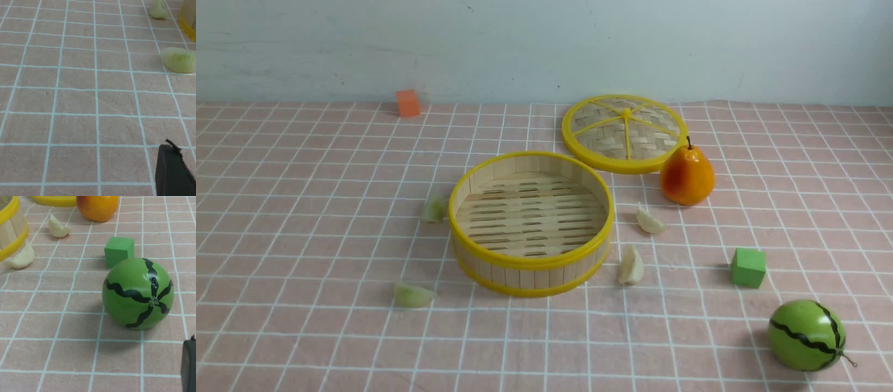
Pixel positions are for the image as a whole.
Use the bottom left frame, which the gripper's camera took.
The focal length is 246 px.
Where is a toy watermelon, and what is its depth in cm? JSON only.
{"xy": [138, 294], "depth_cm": 23.5}
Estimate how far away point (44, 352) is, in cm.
27.0
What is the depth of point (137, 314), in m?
0.243
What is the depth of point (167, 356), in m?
0.256
